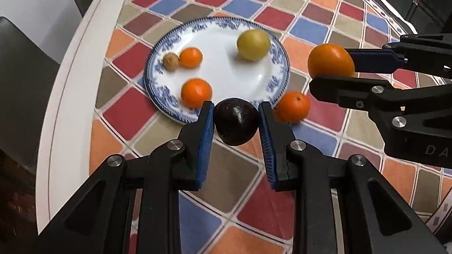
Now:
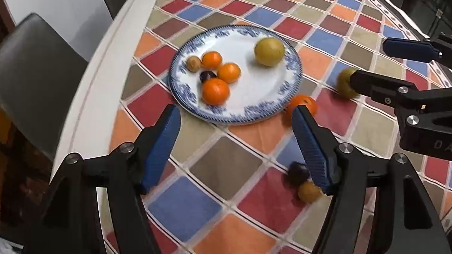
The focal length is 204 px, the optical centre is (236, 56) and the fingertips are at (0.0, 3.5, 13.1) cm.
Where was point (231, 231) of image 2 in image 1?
[234, 245]
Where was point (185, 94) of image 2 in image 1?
[164, 98]
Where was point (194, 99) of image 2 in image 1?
[175, 103]
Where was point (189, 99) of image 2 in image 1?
[169, 104]
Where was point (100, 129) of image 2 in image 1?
[76, 142]
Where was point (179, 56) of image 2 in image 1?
[154, 54]
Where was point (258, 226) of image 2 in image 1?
[263, 236]
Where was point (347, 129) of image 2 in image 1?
[342, 125]
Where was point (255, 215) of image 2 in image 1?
[258, 225]
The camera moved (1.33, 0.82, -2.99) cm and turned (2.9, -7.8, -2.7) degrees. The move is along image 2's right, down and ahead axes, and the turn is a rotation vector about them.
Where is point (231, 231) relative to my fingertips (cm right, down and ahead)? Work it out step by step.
Same point in image 1: (234, 245)
Lens distortion: too large to triangulate
Depth by eye ≈ 16.0 cm
Right of the camera ≈ -0.5 cm
Down from the camera ≈ 19.0 cm
From the fingertips = (right, down, depth) - fingertips = (-0.5, 19.0, 16.0) - (0.0, 3.5, 13.1) = (-0.5, 15.5, 2.9) cm
Between the fingers? no
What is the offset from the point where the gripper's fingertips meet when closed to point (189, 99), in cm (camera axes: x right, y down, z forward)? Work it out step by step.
Same point in image 1: (169, 104)
Lens distortion: small
With the camera's turn undone = (169, 104) rotated by (-2.9, 7.8, 2.7) degrees = (196, 111)
Parallax in y = 111 - 99 = 12 px
Pixels from centre = 111 - 56 = 55 px
Depth = (focal length × move down - pixels from centre × move ahead) / parallax = (204 × 0.82 - 55 × (-2.99)) / 12 = (167.28 - (-164.45)) / 12 = 331.73 / 12 = 27.6 cm
Right of the camera ≈ -6.6 cm
Down from the camera ≈ 6.1 cm
From the fingertips = (right, down, depth) - fingertips = (-6.6, 6.1, 27.6) - (0.0, 3.5, 13.1) = (-6.6, 2.6, 14.5) cm
Between the fingers? no
